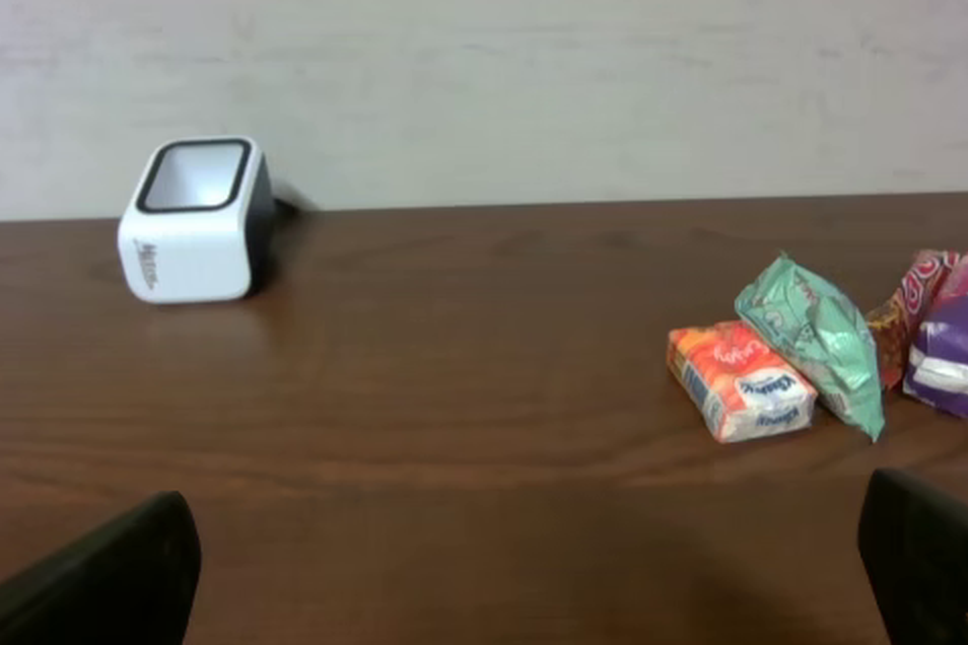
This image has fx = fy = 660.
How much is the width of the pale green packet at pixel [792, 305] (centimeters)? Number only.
4.4
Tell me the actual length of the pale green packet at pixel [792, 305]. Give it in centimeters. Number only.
9.8
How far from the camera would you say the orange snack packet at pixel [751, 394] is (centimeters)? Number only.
34.0
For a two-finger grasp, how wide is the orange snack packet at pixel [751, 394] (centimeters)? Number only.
5.3
